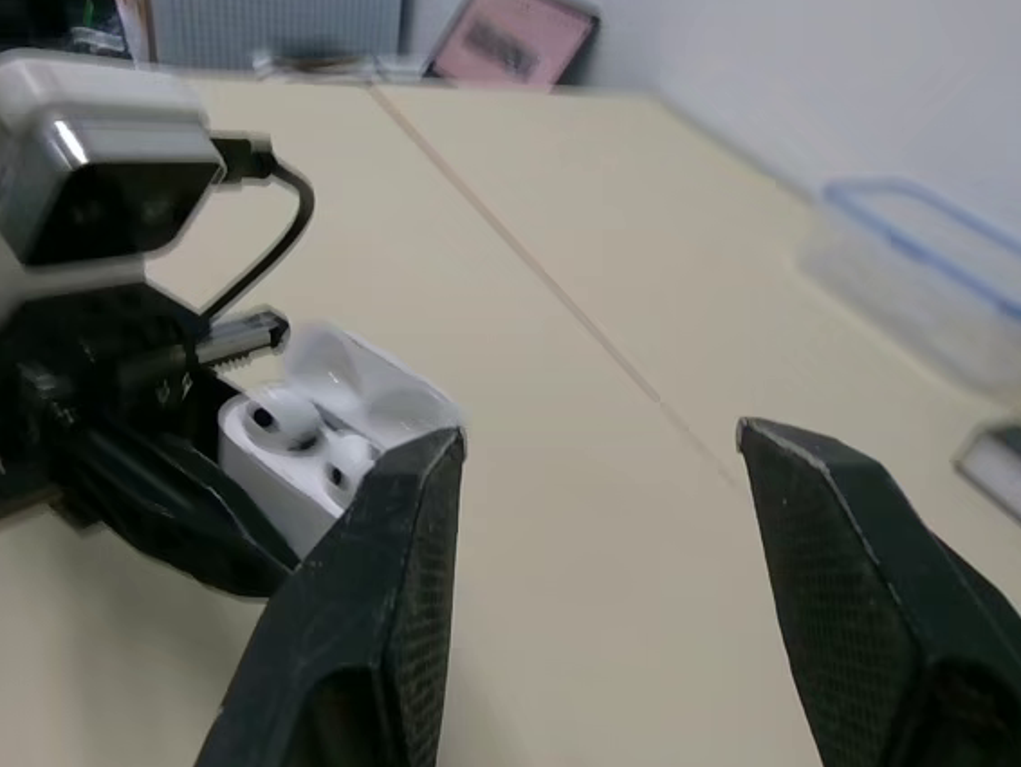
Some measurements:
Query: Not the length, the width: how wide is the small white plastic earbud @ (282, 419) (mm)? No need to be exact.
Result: 17 mm.
